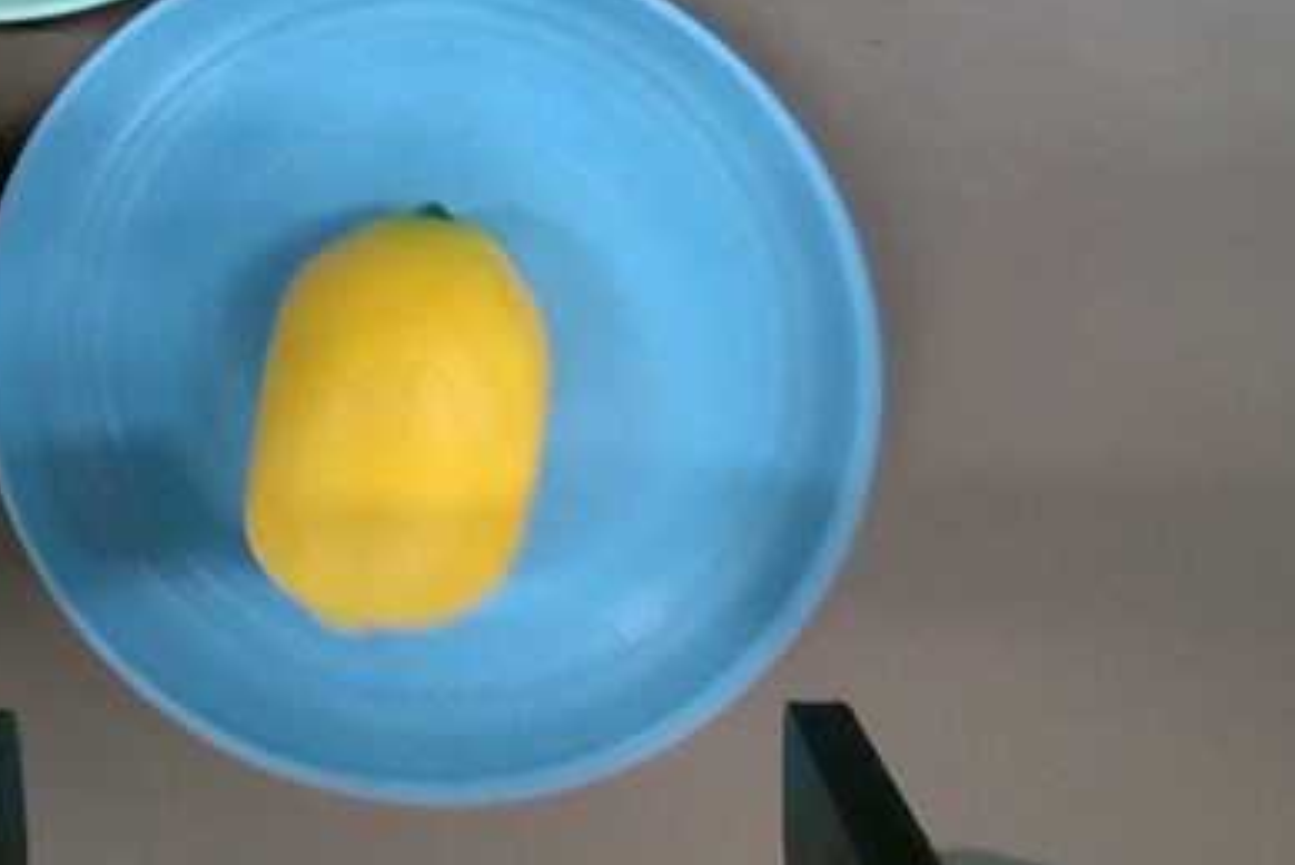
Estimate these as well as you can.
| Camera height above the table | 11.7 inches |
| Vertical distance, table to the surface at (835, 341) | 0.9 inches |
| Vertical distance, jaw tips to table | 5.9 inches |
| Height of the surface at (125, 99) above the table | 0.8 inches |
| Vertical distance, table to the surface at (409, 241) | 1.7 inches |
